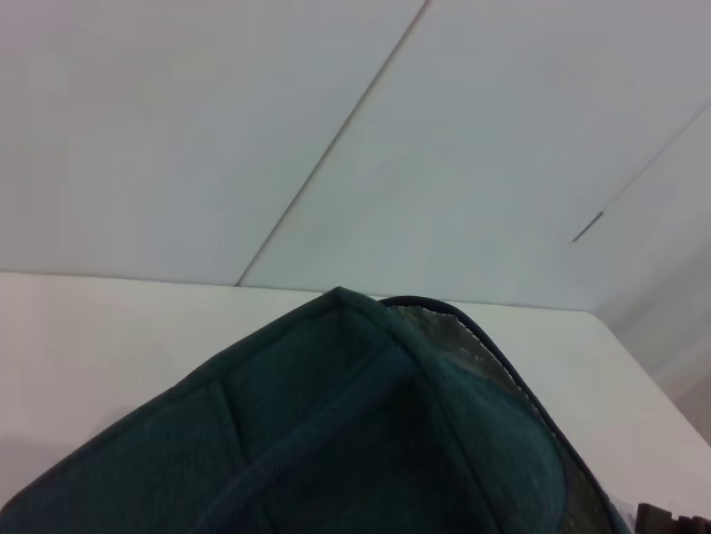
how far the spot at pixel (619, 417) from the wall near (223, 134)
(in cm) 55 centimetres.
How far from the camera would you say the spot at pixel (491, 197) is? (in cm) 58 centimetres.
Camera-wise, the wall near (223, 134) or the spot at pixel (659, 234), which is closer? The wall near (223, 134).
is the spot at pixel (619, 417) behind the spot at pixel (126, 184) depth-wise Yes.
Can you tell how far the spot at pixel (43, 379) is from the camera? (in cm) 37 centimetres.
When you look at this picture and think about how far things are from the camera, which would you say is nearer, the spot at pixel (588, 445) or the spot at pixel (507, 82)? The spot at pixel (507, 82).
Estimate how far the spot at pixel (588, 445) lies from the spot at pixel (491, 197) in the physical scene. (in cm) 27 centimetres.
